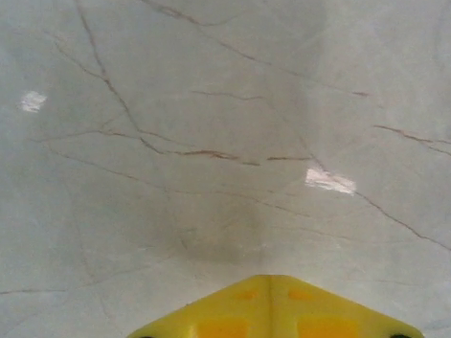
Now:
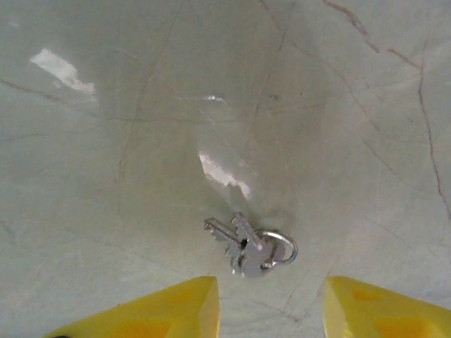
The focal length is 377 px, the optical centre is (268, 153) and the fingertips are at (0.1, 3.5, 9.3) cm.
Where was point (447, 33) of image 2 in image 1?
[317, 123]
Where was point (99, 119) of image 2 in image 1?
[68, 291]
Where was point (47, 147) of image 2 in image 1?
[46, 319]
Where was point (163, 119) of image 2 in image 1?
[114, 274]
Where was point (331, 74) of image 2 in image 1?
[226, 196]
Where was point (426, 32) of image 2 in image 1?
[294, 131]
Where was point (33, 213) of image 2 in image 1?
out of view
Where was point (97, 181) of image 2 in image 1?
[96, 327]
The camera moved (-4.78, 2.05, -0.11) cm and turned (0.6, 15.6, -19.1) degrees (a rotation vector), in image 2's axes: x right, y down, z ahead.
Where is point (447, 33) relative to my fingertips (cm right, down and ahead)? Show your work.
In image 1: (317, 123)
Lens distortion: small
Corrected for the turn = (317, 123) rotated by (-0.6, -15.6, 19.1) degrees = (222, 128)
Parallax in x = 222 - 447 = -225 px
Pixels from centre = 222 - 268 = -46 px
Depth = (focal length * move right - pixels from centre * move ahead) / parallax = (377 * (-4.78) - (-46) * (-0.11)) / (-225) = (-1802.06 - 5.06) / (-225) = -1807.12 / (-225) = 8.0 cm
Right of the camera = (x - centre x) * depth / focal length = (447 - 268) * 8.0 / 377 = 3.8 cm
Down from the camera = (y - centre y) * depth / focal length = (33 - 153) * 8.0 / 377 = -2.5 cm
Offset = (right, down, depth) - fingertips = (3.8, -2.5, 8.0) - (0.1, 3.5, 9.3) = (3.7, -6.0, -1.3) cm
Between the fingers? no
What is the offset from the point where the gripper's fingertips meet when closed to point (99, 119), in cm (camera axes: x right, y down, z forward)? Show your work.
In image 1: (68, 291)
Lens distortion: small
Corrected for the turn = (68, 291) rotated by (-0.6, -15.6, 19.1) degrees = (-138, 218)
Parallax in x = -138 - 99 = -237 px
Pixels from centre = -138 - 268 = -406 px
Depth = (focal length * move right - pixels from centre * move ahead) / parallax = (377 * (-4.78) - (-406) * (-0.11)) / (-237) = (-1802.06 - 44.66) / (-237) = -1846.72 / (-237) = 7.8 cm
Right of the camera = (x - centre x) * depth / focal length = (99 - 268) * 7.8 / 377 = -3.5 cm
Down from the camera = (y - centre y) * depth / focal length = (119 - 153) * 7.8 / 377 = -0.7 cm
Offset = (right, down, depth) - fingertips = (-3.5, -0.7, 7.8) - (0.1, 3.5, 9.3) = (-3.6, -4.2, -1.5) cm
Between the fingers? no
